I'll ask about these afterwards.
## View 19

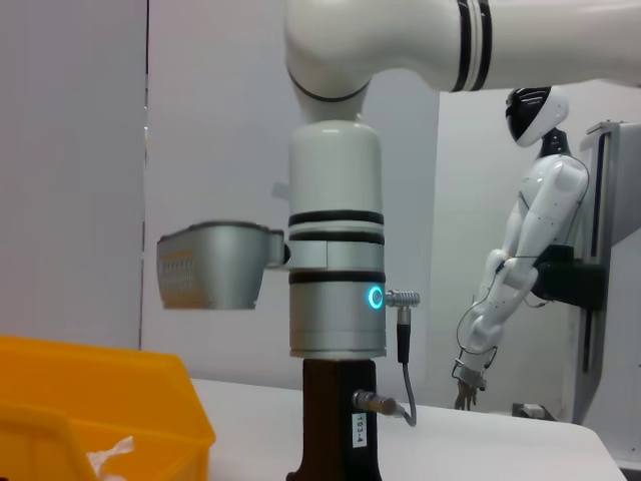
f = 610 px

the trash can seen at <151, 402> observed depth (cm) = 48.5
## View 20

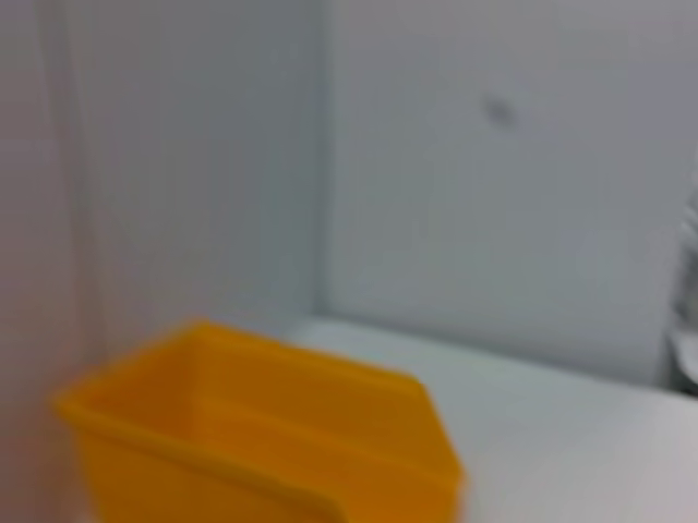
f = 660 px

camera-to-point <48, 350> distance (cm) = 42.0
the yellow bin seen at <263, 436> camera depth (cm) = 50.4
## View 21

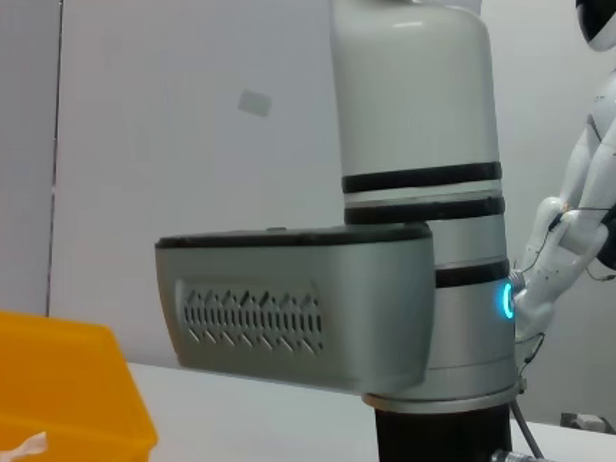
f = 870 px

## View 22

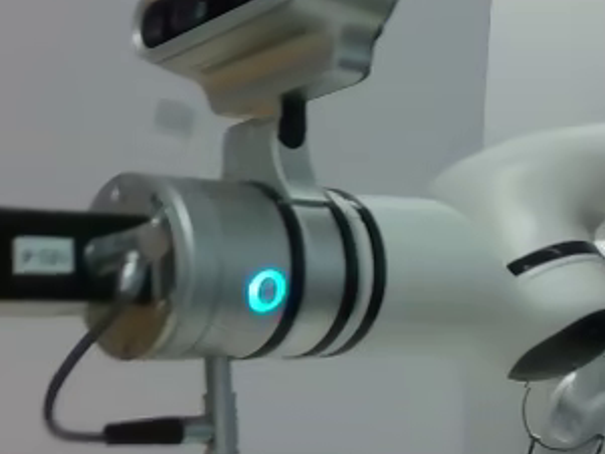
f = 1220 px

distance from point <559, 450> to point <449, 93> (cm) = 125.0
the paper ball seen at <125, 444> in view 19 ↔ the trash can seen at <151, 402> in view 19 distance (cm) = 5.9
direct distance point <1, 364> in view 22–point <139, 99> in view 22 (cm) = 21.2
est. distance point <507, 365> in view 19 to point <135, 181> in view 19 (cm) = 200.6
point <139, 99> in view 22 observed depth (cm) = 83.9
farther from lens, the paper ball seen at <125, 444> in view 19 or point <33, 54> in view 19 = point <33, 54> in view 19
